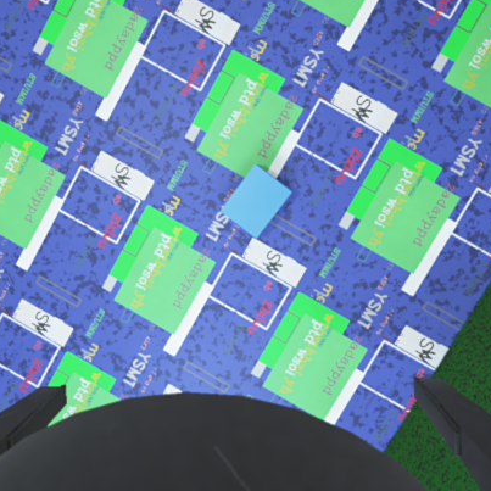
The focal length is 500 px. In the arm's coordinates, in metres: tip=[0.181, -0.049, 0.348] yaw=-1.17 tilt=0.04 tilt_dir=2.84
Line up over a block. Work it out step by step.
Block: at (256, 201)
Where the gripper would land: (265, 239)
Offset right in the picture ≈ -0.005 m
Offset up in the picture ≈ 0.036 m
Picture right, in the arm's axes = (cos(yaw), sin(yaw)) = (cos(-1.17), sin(-1.17)) = (0.390, -0.921)
Picture up, in the arm's axes = (-sin(yaw), cos(yaw)) = (0.921, 0.390)
Move = offset right × picture right + offset up × picture up = -0.005 × (0.390, -0.921) + 0.036 × (0.921, 0.390) = (0.031, 0.019) m
New position = tip + move = (0.181, -0.049) + (0.031, 0.019) = (0.212, -0.030) m
Length of the move = √(0.031² + 0.019²) = 0.036 m
Lined up already (within 0.02 m)? 0.036 ≥ 0.02, so no
